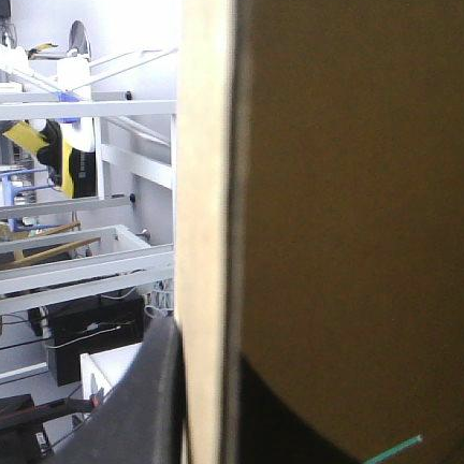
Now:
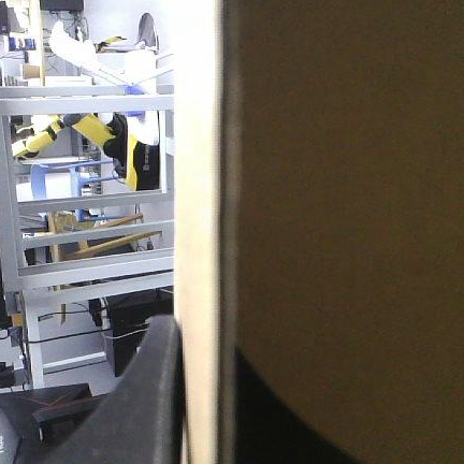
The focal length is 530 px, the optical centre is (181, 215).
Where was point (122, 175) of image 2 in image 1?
[58, 183]
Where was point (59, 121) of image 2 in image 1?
out of view
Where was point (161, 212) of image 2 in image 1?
[99, 218]
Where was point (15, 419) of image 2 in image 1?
out of view
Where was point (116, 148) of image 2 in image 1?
[50, 156]
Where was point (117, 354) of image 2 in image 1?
[59, 364]
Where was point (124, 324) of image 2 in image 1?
[65, 333]
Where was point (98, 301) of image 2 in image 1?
[37, 310]
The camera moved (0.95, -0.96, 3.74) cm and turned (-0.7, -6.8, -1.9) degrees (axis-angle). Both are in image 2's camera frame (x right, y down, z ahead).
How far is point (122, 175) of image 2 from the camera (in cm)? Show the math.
Same point in image 1: (58, 183)
Lens distortion: small
With the camera's turn undone = (58, 183) rotated by (0.7, 6.8, 1.9) degrees = (124, 174)
Disparity in x = 124 - 122 = 2 px, too small to triangulate
Depth by eye ≈ 372.4 cm
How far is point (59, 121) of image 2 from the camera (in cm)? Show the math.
Same point in image 1: out of view, so can't triangulate
Depth by eye ≈ 386.8 cm
